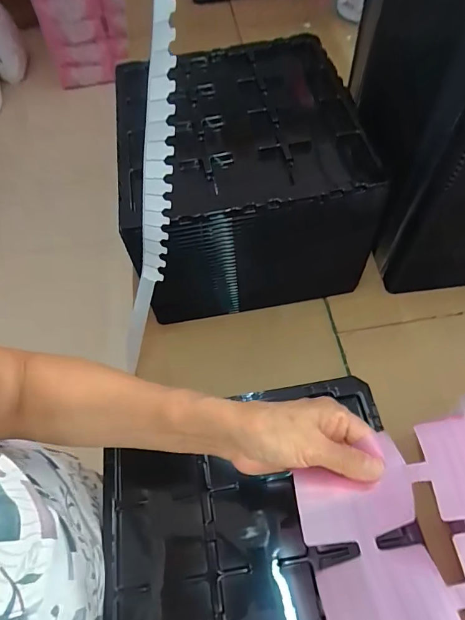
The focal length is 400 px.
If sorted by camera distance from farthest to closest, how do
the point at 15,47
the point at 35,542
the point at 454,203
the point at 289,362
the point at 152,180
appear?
the point at 15,47
the point at 289,362
the point at 454,203
the point at 152,180
the point at 35,542

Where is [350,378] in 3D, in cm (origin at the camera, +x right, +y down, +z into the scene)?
(15.2, 8.8, 52.0)

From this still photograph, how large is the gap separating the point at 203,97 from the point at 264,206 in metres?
0.248

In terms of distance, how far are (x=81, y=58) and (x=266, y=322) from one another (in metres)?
1.910

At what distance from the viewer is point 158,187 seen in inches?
17.06

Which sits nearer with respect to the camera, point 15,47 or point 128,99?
point 128,99

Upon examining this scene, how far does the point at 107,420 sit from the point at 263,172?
1.167 ft

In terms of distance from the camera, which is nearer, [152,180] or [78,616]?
[78,616]

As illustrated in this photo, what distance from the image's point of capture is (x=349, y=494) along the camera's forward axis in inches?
12.17

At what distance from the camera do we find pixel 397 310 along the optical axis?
0.642 metres

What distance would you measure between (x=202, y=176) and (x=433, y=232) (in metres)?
0.317

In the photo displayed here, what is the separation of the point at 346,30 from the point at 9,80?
6.423 ft

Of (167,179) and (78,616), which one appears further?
(167,179)

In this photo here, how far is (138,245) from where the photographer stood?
490 millimetres

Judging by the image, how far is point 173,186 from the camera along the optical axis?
1.432 feet

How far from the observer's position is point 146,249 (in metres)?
0.492

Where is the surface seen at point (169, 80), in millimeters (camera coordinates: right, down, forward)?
(-55, -201, 355)

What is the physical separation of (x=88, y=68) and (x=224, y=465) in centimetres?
209.5

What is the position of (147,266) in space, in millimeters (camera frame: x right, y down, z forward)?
(-107, -54, 509)

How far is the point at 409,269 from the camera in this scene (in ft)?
2.012

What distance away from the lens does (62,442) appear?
371 millimetres

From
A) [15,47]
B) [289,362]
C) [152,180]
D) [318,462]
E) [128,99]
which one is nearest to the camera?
[318,462]

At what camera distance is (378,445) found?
325 mm
